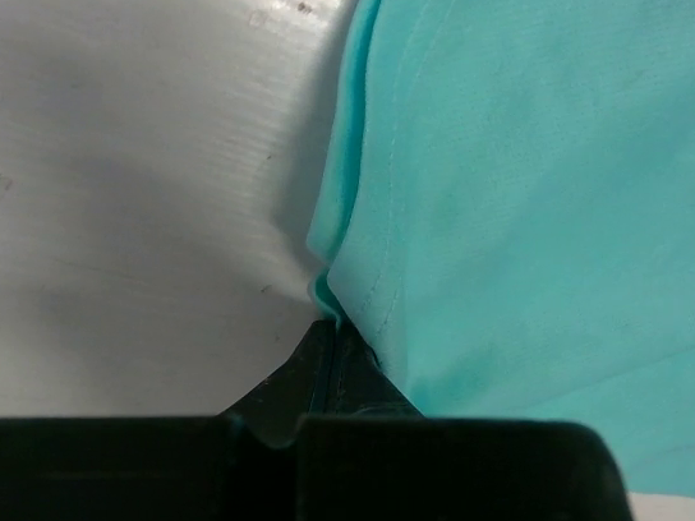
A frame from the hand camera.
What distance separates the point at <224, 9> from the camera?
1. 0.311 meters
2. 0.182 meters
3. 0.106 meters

3. 0.106 meters

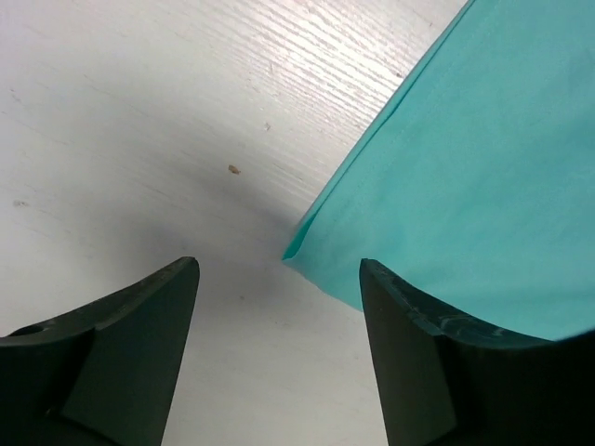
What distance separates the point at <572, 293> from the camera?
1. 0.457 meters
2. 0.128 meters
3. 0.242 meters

3. 0.242 meters

